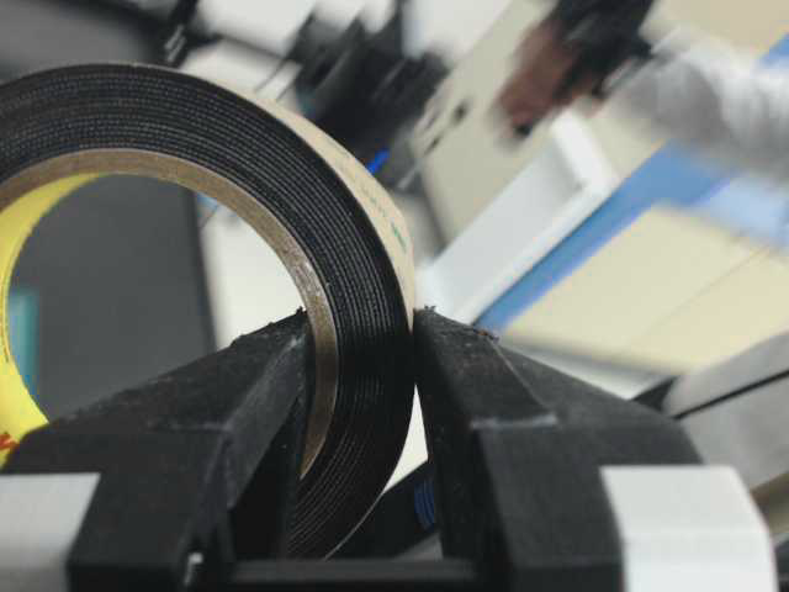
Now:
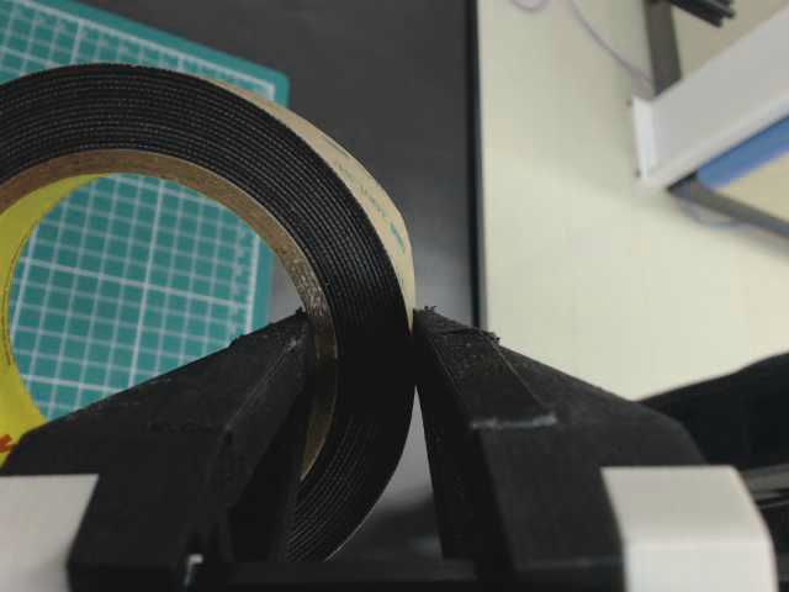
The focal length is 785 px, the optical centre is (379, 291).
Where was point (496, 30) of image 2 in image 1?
hidden
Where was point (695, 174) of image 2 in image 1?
[482, 319]
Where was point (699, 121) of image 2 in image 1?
[474, 273]
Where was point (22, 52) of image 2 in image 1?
out of view
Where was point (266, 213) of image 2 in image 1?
moved
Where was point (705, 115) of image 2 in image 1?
[478, 267]
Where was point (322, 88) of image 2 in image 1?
[64, 305]
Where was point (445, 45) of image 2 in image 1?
[179, 253]
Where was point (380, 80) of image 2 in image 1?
[119, 291]
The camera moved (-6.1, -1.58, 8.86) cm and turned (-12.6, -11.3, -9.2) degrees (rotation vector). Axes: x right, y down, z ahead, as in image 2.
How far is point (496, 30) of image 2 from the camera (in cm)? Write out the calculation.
In image 1: hidden, so can't triangulate
Depth by eye: about 179.3 cm
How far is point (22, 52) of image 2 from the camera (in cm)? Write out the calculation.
In image 1: out of view, so can't triangulate
Depth by eye: about 36.5 cm
